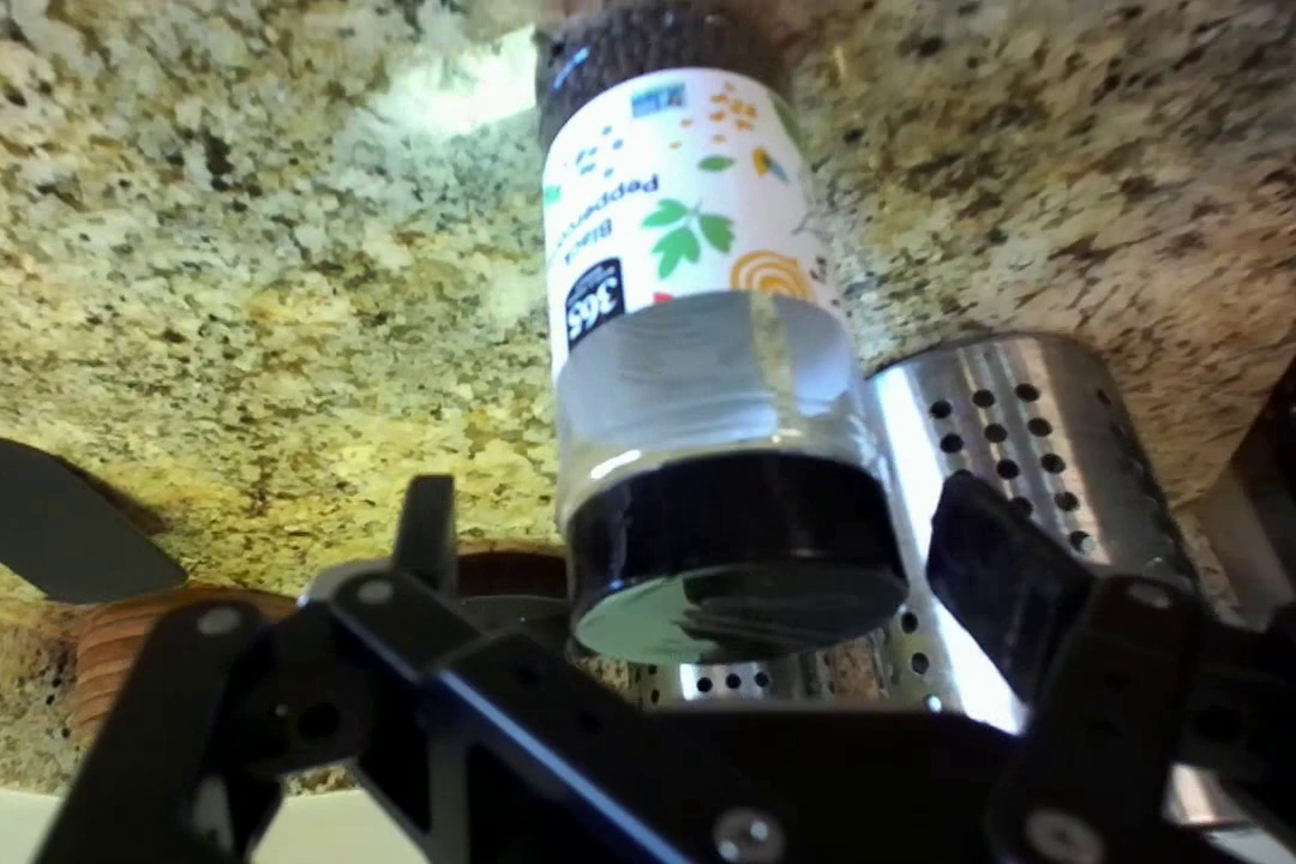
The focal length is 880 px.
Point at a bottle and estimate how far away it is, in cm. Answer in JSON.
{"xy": [723, 514], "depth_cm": 16.1}
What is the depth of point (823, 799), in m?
0.08
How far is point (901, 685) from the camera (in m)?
0.34
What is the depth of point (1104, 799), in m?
0.07
